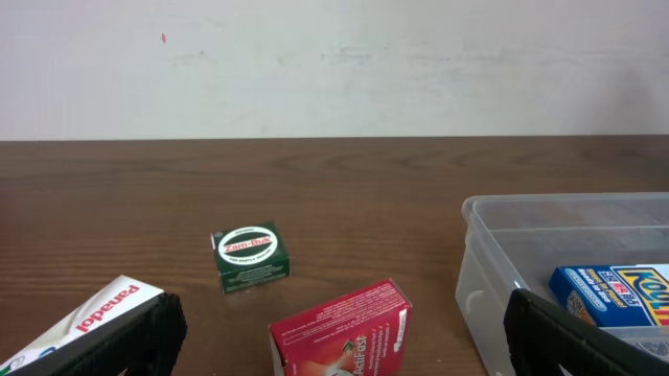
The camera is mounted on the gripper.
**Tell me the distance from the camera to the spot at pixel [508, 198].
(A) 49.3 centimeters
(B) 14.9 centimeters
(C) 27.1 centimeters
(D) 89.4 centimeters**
(C)

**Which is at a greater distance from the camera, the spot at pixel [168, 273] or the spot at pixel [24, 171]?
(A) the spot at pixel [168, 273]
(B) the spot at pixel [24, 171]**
(B)

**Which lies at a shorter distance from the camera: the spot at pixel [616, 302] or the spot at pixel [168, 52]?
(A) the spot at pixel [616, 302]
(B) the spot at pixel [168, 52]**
(A)

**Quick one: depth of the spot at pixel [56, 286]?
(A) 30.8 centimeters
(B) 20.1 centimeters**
(A)

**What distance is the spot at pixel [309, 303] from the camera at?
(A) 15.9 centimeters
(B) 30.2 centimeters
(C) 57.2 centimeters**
(B)

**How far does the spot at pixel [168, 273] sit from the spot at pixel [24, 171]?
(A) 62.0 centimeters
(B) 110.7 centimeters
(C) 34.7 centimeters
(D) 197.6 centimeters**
(C)

